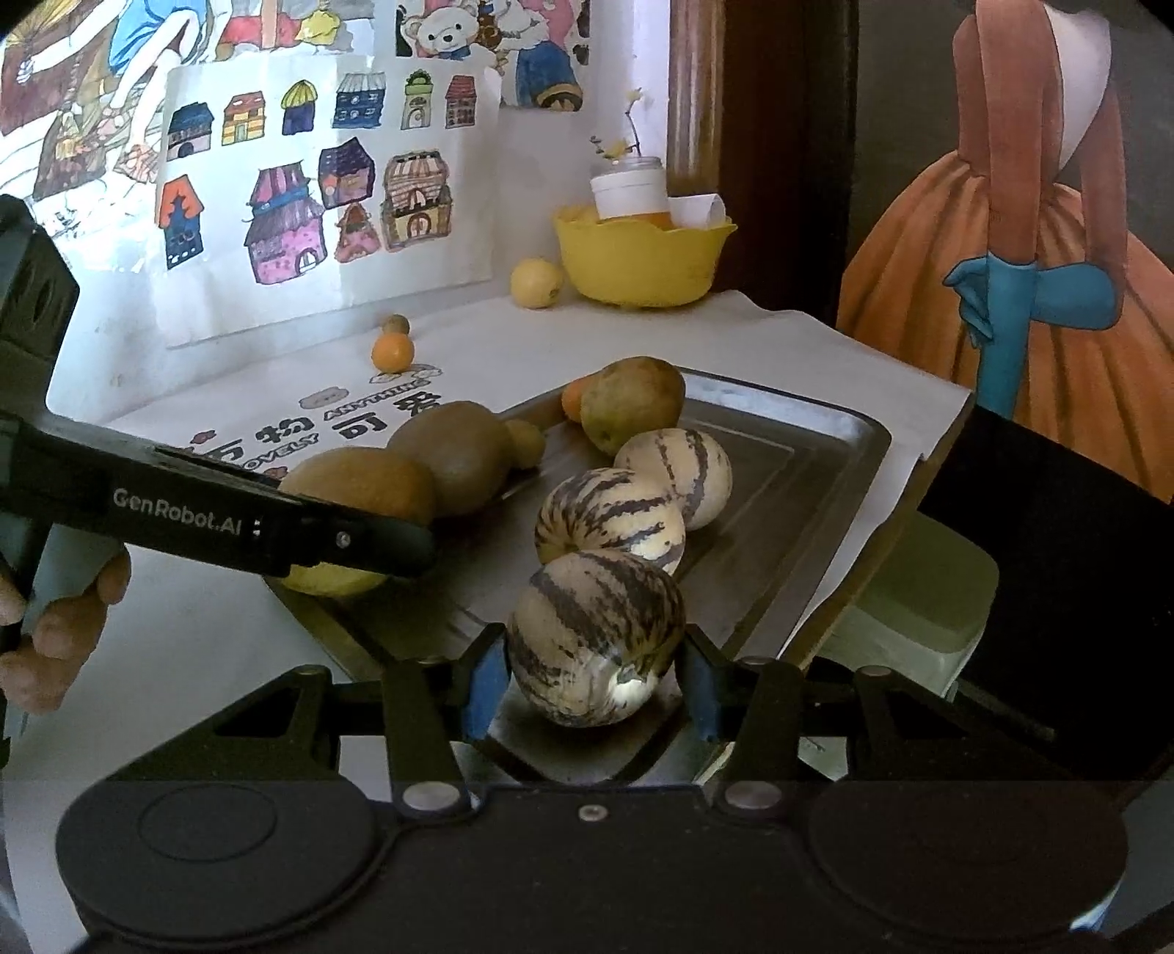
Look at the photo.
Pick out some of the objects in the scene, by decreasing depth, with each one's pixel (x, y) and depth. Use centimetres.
- yellow round fruit: [536, 283]; 54.7 cm
- white paper cup: [703, 211]; 53.3 cm
- yellow plastic basket: [624, 263]; 51.1 cm
- white paper cup: [643, 191]; 50.4 cm
- brown round fruit: [396, 323]; 46.9 cm
- small orange fruit: [393, 352]; 40.1 cm
- small orange fruit: [571, 395]; 32.9 cm
- black metal tray: [804, 469]; 28.7 cm
- brown round fruit: [529, 442]; 27.9 cm
- brown round fruit: [629, 398]; 27.7 cm
- brown round fruit: [469, 453]; 23.1 cm
- brown round fruit: [378, 481]; 18.9 cm
- yellow round fruit: [323, 580]; 17.7 cm

